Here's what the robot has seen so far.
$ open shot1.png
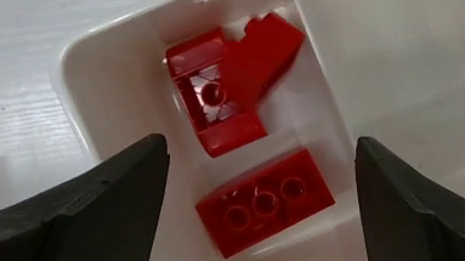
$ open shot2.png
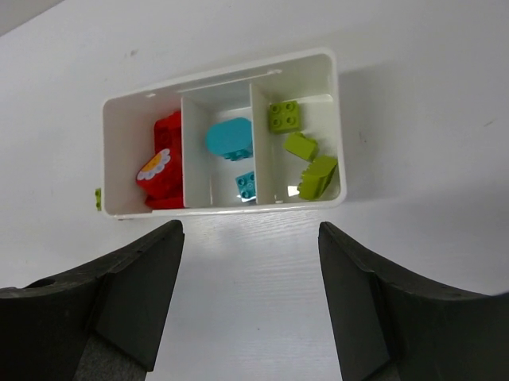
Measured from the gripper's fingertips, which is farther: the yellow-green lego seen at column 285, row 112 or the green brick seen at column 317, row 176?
The yellow-green lego.
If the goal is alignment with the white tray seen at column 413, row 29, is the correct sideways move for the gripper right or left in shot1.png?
Right.
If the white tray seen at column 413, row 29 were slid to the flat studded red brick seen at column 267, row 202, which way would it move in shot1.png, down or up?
Down.
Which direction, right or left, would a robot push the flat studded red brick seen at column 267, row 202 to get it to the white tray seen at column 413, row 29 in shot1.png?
Right.
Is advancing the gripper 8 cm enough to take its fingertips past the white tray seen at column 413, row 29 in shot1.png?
No.
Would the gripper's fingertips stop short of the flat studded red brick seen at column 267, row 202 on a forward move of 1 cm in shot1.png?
Yes.
